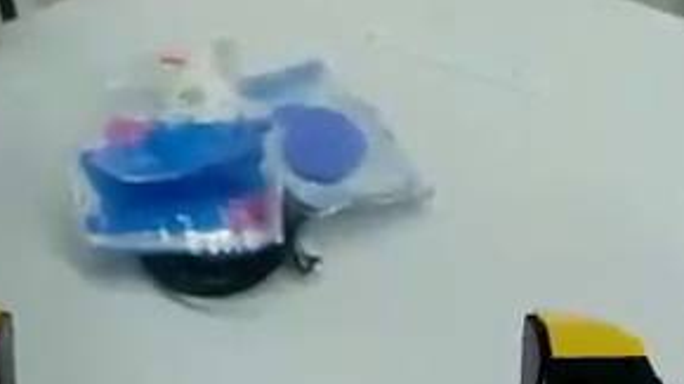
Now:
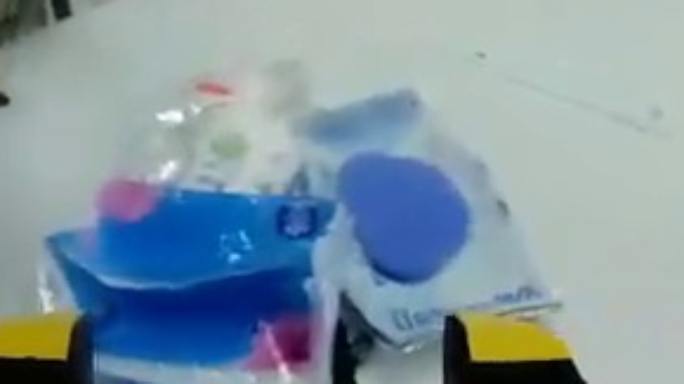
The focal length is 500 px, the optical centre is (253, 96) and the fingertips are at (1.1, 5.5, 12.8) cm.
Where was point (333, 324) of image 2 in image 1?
[280, 198]
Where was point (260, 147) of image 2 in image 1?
[214, 95]
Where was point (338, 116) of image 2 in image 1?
[263, 80]
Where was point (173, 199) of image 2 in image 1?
[158, 128]
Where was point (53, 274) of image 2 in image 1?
[79, 179]
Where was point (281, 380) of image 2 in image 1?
[246, 234]
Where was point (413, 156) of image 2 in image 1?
[323, 106]
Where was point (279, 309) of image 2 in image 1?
[242, 191]
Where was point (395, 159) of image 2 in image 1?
[310, 108]
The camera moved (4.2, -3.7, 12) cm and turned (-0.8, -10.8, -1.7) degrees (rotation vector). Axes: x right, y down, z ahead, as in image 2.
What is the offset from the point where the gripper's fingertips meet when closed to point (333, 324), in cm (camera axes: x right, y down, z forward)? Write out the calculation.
Same point in image 1: (280, 198)
Lens distortion: too large to triangulate
Depth ≈ 20.2 cm
Right of the camera ≈ 3.5 cm
Down from the camera ≈ 10.1 cm
From the fingertips = (right, down, depth) − fingertips = (3.5, 10.1, 20.2) − (1.1, 5.5, 12.8) = (2.4, 4.6, 7.4) cm
Between the fingers? no
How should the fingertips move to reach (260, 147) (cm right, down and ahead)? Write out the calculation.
Same point in image 1: (214, 95)
Lens distortion: small
With the camera's turn undone = (214, 95) rotated by (0.8, 10.8, 1.7) degrees = (309, 88)
Shift in y = 88 − 147 = -59 px
Pixels from centre = 88 − 96 = -8 px
Depth = (focal length × move down − pixels from centre × move ahead) / shift = (500 × (-3.7) − (-8) × 12) / (-59) = (-1850 − (-96)) / (-59) = -1754 / (-59) = 29.7 cm
Right of the camera = (x − centre x) × depth / focal length = (260 − 253) × 29.7 / 500 = 0.4 cm
Down from the camera = (y − centre y) × depth / focal length = (147 − 96) × 29.7 / 500 = 3.0 cm
From the fingertips = (right, down, depth) − fingertips = (0.4, 3.0, 29.7) − (1.1, 5.5, 12.8) = (-0.7, -2.5, 16.9) cm
Between the fingers? no
